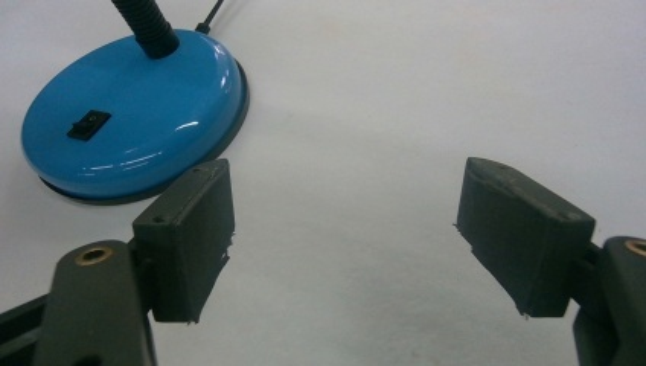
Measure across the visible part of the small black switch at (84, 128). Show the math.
True size ≈ 2.0 cm
Endpoints: (75, 138), (101, 112)
Apparent size = √((101 - 75)² + (138 - 112)²) = 37 px
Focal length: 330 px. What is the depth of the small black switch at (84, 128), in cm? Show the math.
Distance from the camera = focal length × true size / apparent size = 330 × 2.0 / 37 = 17.8 cm
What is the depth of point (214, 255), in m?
0.086
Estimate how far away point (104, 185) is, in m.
0.176
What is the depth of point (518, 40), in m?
0.229
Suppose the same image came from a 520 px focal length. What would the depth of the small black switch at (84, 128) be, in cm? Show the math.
Distance from the camera = focal length × true size / apparent size = 520 × 2.0 / 37 = 28.1 cm
